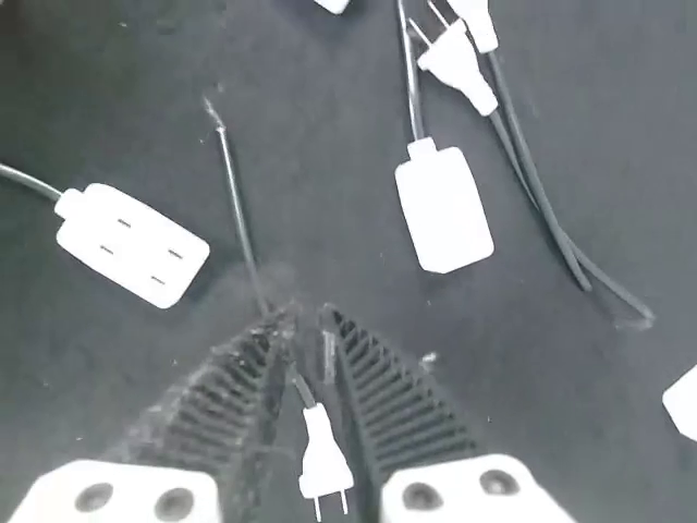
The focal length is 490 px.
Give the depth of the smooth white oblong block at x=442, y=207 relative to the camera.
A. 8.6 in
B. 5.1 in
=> A
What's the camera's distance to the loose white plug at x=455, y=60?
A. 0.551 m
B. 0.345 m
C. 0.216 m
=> C
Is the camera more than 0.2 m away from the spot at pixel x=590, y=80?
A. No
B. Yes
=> B
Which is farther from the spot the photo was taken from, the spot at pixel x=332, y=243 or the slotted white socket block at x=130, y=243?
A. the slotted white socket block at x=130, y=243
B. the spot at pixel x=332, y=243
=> B
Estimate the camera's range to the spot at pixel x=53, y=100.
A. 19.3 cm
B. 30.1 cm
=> A
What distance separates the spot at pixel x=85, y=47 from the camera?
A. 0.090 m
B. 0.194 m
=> B
